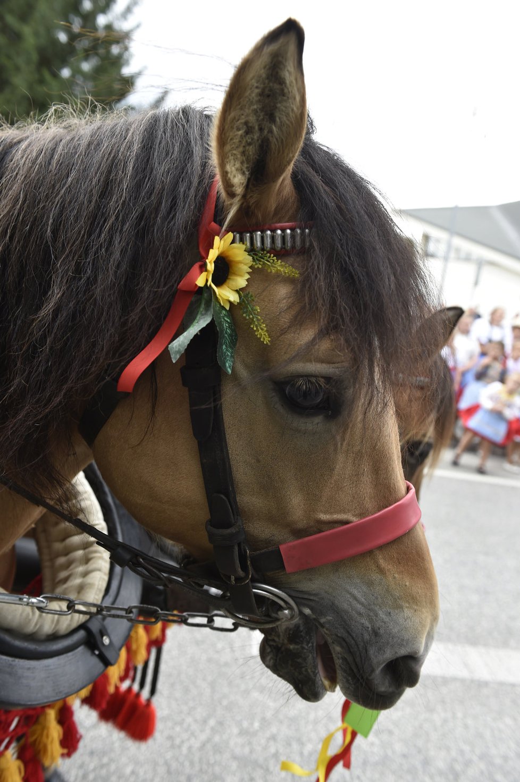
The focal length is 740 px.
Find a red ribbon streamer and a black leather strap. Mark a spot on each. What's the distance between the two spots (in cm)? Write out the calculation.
Red ribbon streamer: pixel (178, 300), depth ≈ 72.8 cm
Black leather strap: pixel (217, 468), depth ≈ 73.3 cm
Gap in the image plane ≈ 16.9 cm
Depth gap = 73.3 - 72.8 = 0.5 cm
Total distance = sqrt(gap in the image plane^2 + depth gap^2) = sqrt(16.9^2 + 0.5^2) = 16.9 cm
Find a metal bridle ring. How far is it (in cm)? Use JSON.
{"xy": [271, 620], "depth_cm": 79.1}
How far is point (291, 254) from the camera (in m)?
0.736
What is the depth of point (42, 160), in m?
0.778
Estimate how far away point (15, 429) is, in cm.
73.1
